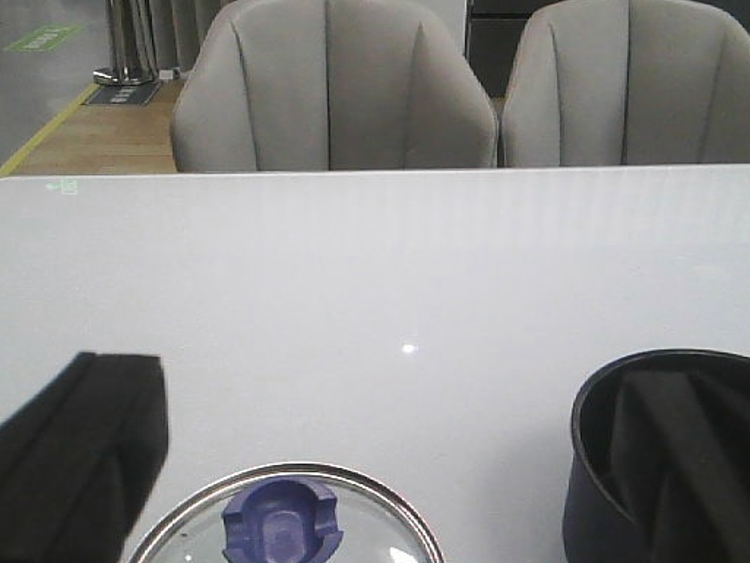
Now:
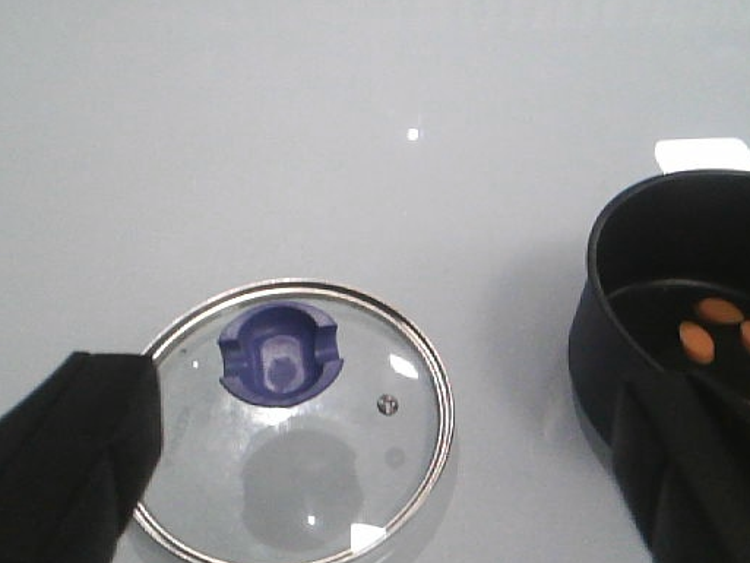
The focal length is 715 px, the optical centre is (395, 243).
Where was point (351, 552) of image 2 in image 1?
out of view
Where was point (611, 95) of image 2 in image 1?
[592, 294]
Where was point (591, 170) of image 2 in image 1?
[577, 360]
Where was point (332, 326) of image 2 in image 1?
[332, 499]
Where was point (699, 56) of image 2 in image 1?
[669, 261]
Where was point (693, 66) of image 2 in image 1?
[665, 270]
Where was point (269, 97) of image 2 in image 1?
[278, 296]
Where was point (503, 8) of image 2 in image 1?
[490, 220]
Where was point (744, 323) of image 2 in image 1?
hidden
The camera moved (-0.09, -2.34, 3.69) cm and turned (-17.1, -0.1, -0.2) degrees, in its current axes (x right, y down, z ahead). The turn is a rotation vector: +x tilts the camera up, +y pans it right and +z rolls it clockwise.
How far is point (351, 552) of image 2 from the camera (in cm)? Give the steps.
In image 1: out of view, so can't triangulate
Depth ≈ 32.4 cm
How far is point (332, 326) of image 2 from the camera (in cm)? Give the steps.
In image 1: (332, 499)
Lens distortion: small
Without the rotation = (332, 499) rotated by (17.1, 0.1, 0.2) degrees = (336, 275)
Disparity in y = 275 - 326 = -51 px
Pixels from centre = 275 - 243 = 32 px
Depth = (focal length * move down - pixels from centre * move ahead) / disparity = (715 * (-2.34) - 32 * 3.69) / (-51) = (-1673.1 - 118.08) / (-51) = -1791.18 / (-51) = 35.1 cm
